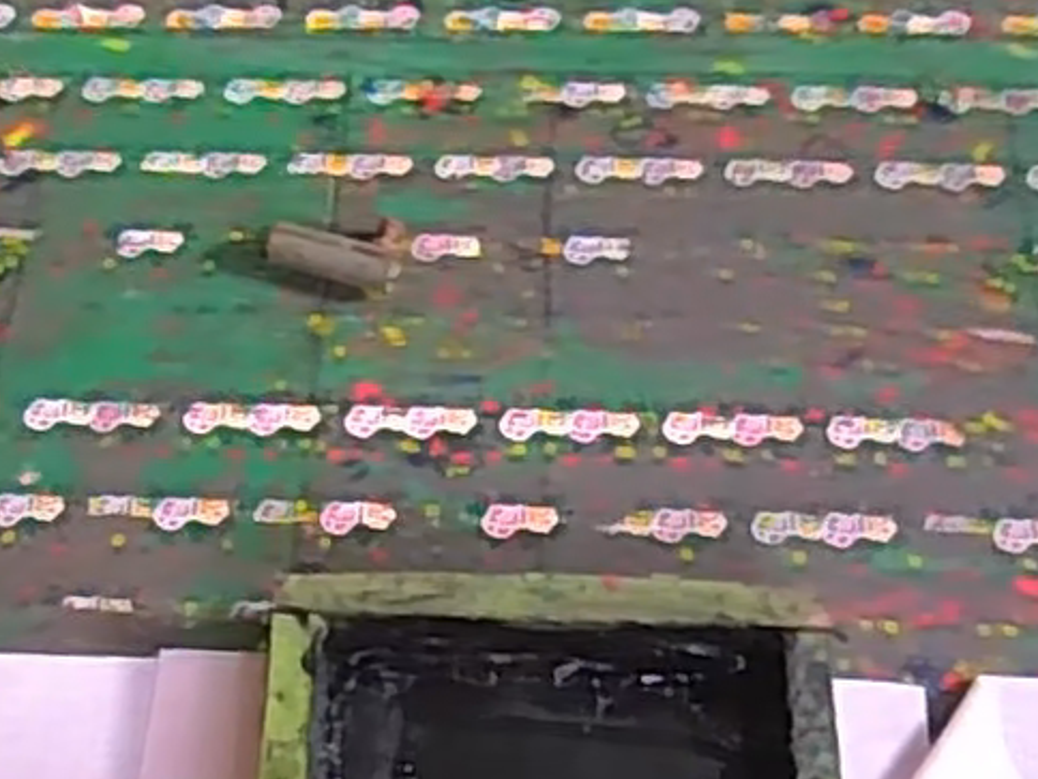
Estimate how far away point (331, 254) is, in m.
0.68
